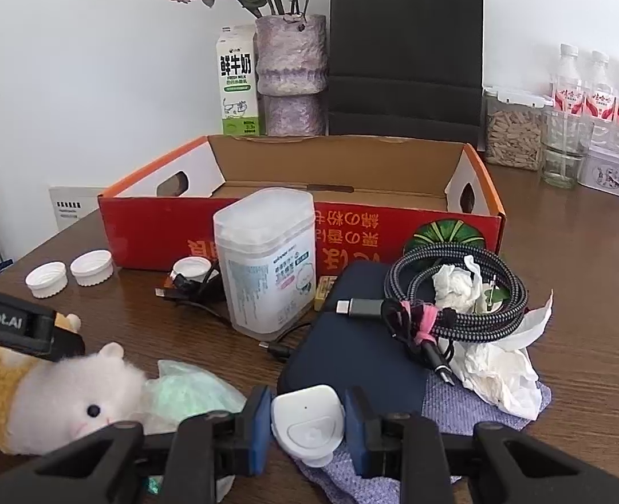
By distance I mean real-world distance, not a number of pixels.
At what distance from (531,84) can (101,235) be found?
737 mm

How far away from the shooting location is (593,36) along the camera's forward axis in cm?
57.2

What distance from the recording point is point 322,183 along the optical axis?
538mm

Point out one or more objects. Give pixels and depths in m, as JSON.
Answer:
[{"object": "dark pouch", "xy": [358, 357], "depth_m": 0.216}]

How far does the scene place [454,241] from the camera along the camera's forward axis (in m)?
0.29

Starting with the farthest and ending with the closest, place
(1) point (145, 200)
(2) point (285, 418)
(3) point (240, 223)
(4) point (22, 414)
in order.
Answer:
(1) point (145, 200), (3) point (240, 223), (4) point (22, 414), (2) point (285, 418)

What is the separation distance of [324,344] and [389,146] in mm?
334

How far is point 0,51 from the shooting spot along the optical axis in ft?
3.45

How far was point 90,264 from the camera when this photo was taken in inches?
14.13

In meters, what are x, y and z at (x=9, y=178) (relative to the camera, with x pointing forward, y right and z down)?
(1.303, -1.125, -0.310)

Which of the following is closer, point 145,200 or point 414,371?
point 414,371

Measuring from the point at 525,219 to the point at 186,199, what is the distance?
1.230 feet

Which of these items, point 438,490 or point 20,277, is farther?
point 20,277

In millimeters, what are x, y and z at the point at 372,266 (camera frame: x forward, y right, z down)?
(292, 43, 10)

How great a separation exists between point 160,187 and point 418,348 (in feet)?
1.08

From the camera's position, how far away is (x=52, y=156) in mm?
1167

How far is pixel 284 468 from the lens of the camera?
0.19 metres

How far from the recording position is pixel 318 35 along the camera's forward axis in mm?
681
